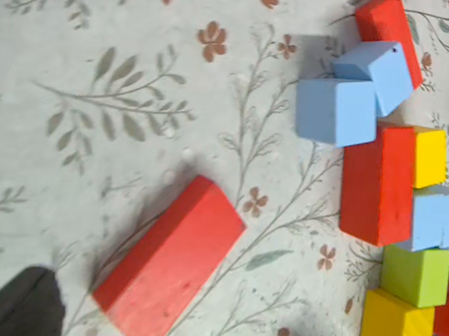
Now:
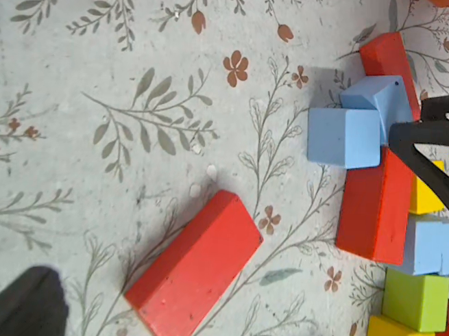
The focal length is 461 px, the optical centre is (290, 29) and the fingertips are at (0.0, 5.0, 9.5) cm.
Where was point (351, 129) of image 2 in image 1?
[343, 103]
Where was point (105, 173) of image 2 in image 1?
[63, 167]
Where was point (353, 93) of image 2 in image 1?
[347, 61]
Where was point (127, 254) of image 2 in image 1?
[93, 251]
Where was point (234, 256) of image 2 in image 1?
[215, 244]
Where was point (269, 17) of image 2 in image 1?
out of view
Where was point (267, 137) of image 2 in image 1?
[251, 115]
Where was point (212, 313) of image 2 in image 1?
[193, 304]
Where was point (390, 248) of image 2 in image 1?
[386, 226]
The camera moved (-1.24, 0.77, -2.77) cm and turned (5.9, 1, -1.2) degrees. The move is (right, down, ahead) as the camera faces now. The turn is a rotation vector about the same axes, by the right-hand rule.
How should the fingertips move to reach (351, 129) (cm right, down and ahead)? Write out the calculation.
In image 1: (343, 103)
Lens distortion: small, but non-square pixels can throw off triangulation
Estimated depth ~ 25.8 cm
Right of the camera ~ 3.4 cm
Down from the camera ~ 5.3 cm
Offset = (right, down, depth) - fingertips = (3.4, 5.3, 25.8) - (0.0, 5.0, 9.5) = (3.4, 0.3, 16.3) cm
Between the fingers? no
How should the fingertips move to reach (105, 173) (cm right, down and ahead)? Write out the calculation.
In image 1: (63, 167)
Lens distortion: small
Without the rotation = (63, 167) rotated by (-5.9, -1, 1.2) degrees = (41, 217)
Shift in x = 41 - 105 = -64 px
Pixels from centre = 41 - 290 = -249 px
Depth = (focal length * move right - pixels from centre * move ahead) / shift = (461 * (-1.24) - (-249) * (-2.77)) / (-64) = (-571.64 - 689.73) / (-64) = -1261.37 / (-64) = 19.7 cm
Right of the camera ~ -7.8 cm
Down from the camera ~ 5.8 cm
Offset = (right, down, depth) - fingertips = (-7.8, 5.8, 19.7) - (0.0, 5.0, 9.5) = (-7.8, 0.8, 10.2) cm
Between the fingers? no
